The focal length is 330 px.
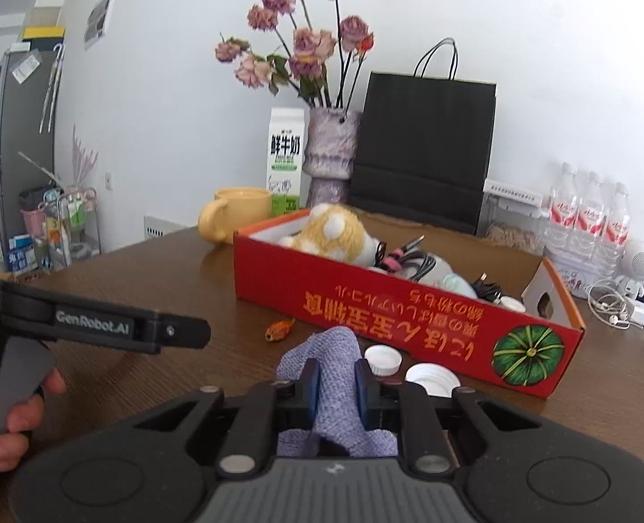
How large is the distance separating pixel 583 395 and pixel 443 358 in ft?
0.502

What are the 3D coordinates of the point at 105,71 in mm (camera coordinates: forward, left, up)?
(1269, 1150, 1035)

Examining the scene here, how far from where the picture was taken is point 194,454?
59 millimetres

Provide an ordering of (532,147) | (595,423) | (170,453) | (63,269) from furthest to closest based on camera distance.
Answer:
(532,147) > (63,269) > (595,423) > (170,453)

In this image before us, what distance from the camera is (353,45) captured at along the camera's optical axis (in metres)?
0.515

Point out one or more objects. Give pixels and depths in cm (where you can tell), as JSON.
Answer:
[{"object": "lilac knitted cloth", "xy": [332, 350]}, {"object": "small orange scrap", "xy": [280, 330], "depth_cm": 28.3}, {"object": "red cardboard box", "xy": [403, 319], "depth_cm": 26.3}]

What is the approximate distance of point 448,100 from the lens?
52.3cm

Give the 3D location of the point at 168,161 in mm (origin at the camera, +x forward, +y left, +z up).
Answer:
(1114, 575, 384)

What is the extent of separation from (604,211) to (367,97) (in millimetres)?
524

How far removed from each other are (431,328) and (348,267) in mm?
84

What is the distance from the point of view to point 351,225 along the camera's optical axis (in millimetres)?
330

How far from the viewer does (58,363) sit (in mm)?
208

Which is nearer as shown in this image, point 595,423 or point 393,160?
point 595,423

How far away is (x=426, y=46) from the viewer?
597 millimetres

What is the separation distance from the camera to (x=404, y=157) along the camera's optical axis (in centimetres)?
59.4

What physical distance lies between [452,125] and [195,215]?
88.7 centimetres

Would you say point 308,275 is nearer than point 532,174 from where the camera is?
Yes

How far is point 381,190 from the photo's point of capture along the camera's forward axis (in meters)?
0.633
